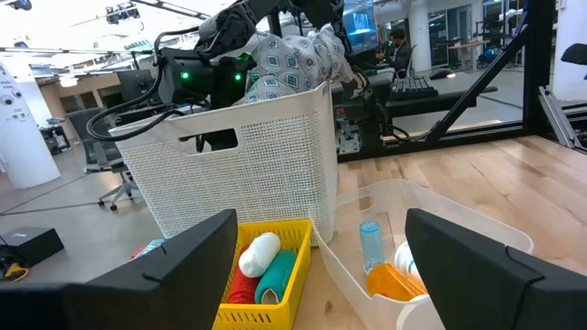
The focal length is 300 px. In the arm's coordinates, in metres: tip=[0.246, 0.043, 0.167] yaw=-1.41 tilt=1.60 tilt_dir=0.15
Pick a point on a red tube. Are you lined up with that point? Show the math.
Red tube: at (240, 286)
Where the gripper would land if lowered vertically: below the picture
Offset right in the picture ≈ -0.106 m
Offset up in the picture ≈ 0.170 m
Picture right, in the arm's axes = (cos(yaw), sin(yaw)) = (cos(-1.41), sin(-1.41)) = (0.160, -0.987)
Picture up, in the arm's axes = (-sin(yaw), cos(yaw)) = (0.987, 0.160)
Move = offset right × picture right + offset up × picture up = -0.106 × (0.160, -0.987) + 0.170 × (0.987, 0.160) = (0.151, 0.132) m
Goal = tip + move = (0.246, 0.043) + (0.151, 0.132) = (0.397, 0.175) m
Length of the move = √(0.151² + 0.132²) = 0.201 m
Lined up (within 0.02 m)? 0.201 ≥ 0.02, so no
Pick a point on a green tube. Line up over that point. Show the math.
Green tube: at (276, 277)
Where the gripper would land if lowered vertically: below the picture
Offset right in the picture ≈ -0.064 m
Offset up in the picture ≈ 0.163 m
Picture right, in the arm's axes = (cos(yaw), sin(yaw)) = (cos(-1.41), sin(-1.41)) = (0.160, -0.987)
Picture up, in the arm's axes = (-sin(yaw), cos(yaw)) = (0.987, 0.160)
Move = offset right × picture right + offset up × picture up = -0.064 × (0.160, -0.987) + 0.163 × (0.987, 0.160) = (0.151, 0.089) m
Goal = tip + move = (0.246, 0.043) + (0.151, 0.089) = (0.397, 0.132) m
Length of the move = √(0.151² + 0.089²) = 0.175 m
Lined up before the move (within 0.02 m)? 0.175 ≥ 0.02, so no
